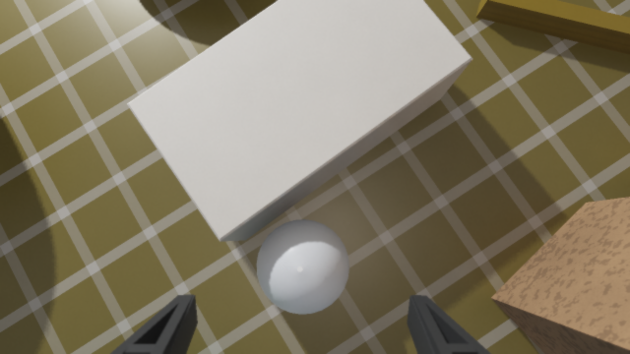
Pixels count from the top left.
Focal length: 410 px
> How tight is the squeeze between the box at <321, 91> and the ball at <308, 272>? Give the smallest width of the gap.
0.006 m
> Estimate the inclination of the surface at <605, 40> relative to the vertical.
0 deg
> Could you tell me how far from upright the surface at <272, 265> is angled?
55 deg
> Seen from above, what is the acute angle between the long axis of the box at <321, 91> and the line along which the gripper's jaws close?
36 deg
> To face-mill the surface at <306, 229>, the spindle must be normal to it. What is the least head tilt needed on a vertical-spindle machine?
53 deg
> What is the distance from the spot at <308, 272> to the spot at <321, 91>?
0.070 m
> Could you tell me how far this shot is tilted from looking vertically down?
9 deg
